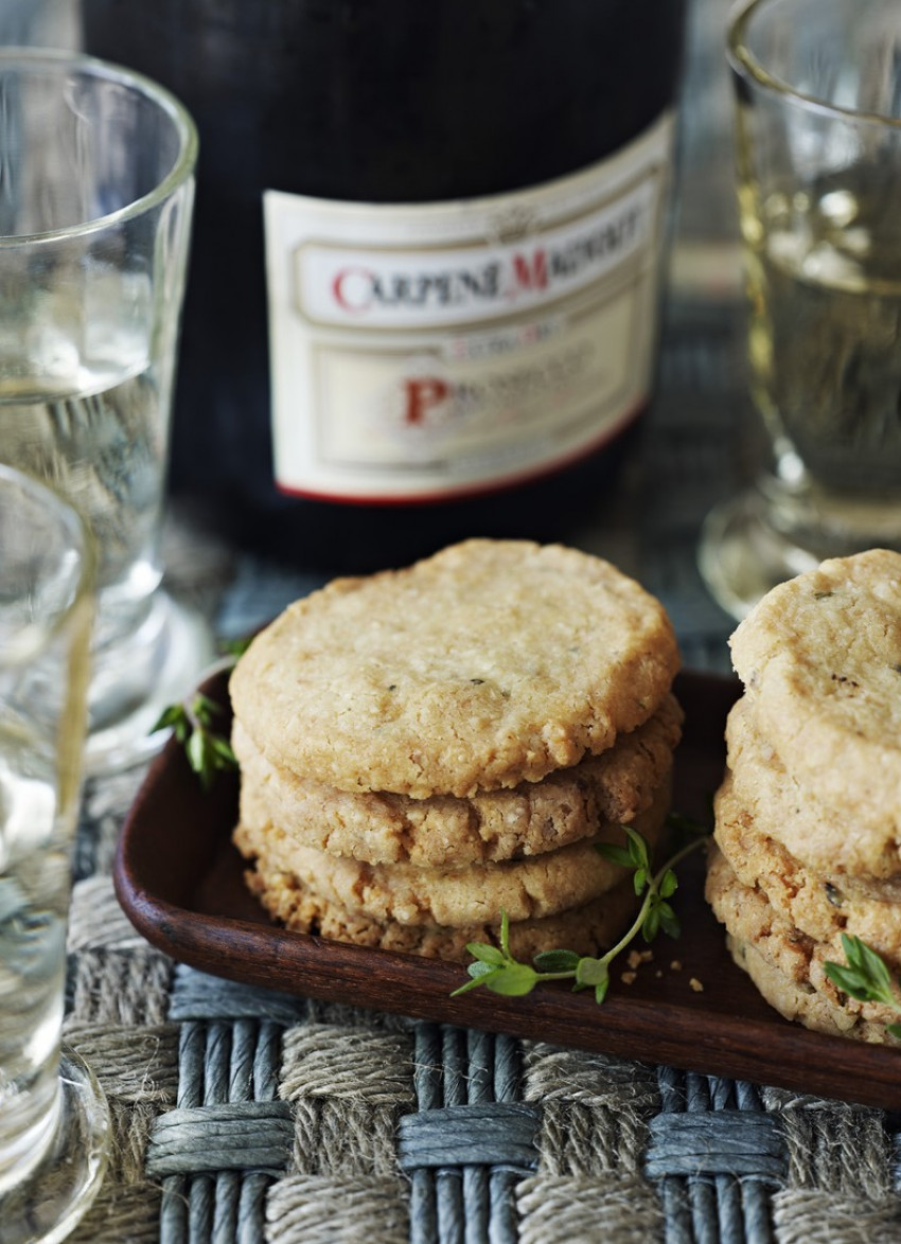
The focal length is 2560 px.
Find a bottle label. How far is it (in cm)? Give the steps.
Pixel: (462, 330)
Endpoints: (276, 412), (659, 244)
Span in pixels = sqrt((659 - 276)^2 + (412 - 244)^2) = 418 px
Physical span: about 7.5 cm
Depth = focal length * physical span / span in pixels = 2560 * 7.5 / 418 = 45.9 cm
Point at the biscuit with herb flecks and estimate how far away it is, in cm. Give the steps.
Pixel: (458, 671)
Endpoints: (234, 708), (671, 637)
Span in pixels = sqrt((671 - 234)^2 + (708 - 637)^2) = 443 px
Physical span: about 6.4 cm
Depth = focal length * physical span / span in pixels = 2560 * 6.4 / 443 = 37.0 cm
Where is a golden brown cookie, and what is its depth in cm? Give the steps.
Pixel: (463, 819)
Endpoints: (243, 819), (660, 785)
Span in pixels = sqrt((660 - 243)^2 + (819 - 785)^2) = 418 px
Physical span: about 5.8 cm
Depth = focal length * physical span / span in pixels = 2560 * 5.8 / 418 = 35.5 cm
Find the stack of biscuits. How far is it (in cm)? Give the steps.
Pixel: (458, 749)
Endpoints: (237, 846), (674, 652)
Span in pixels = sqrt((674 - 237)^2 + (846 - 652)^2) = 478 px
Physical span: about 6.8 cm
Depth = focal length * physical span / span in pixels = 2560 * 6.8 / 478 = 36.4 cm
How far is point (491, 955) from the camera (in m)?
0.35
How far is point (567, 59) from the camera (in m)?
0.43
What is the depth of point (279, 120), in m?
0.42
